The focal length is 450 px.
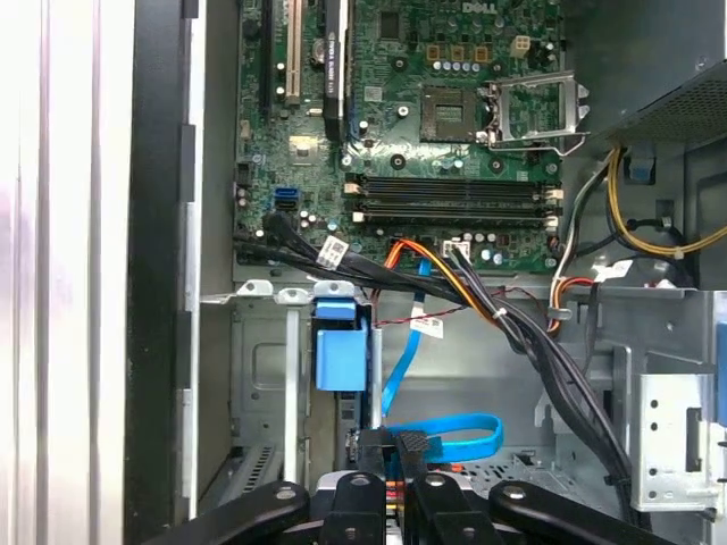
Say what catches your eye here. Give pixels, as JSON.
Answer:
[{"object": "blue flat cable", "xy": [464, 449]}]

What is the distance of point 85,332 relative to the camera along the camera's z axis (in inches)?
13.71

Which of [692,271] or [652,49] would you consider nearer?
[652,49]

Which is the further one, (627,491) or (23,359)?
(23,359)

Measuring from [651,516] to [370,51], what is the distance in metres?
0.343

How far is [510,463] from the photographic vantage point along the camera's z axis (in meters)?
0.348

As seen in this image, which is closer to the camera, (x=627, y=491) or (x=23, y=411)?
(x=627, y=491)

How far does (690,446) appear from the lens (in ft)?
0.645

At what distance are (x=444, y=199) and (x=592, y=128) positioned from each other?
0.367ft

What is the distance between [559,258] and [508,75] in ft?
0.476

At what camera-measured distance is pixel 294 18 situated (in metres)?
0.330

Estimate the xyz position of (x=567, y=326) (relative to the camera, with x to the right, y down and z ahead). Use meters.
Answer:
(0.150, 0.035, 0.326)

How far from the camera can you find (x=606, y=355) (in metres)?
0.349

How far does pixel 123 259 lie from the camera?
350mm

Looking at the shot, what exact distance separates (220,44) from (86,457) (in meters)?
0.321

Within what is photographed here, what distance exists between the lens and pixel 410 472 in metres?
0.126

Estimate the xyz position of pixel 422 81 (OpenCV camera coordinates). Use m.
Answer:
(0.046, -0.149, 0.340)

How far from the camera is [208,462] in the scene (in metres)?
0.266
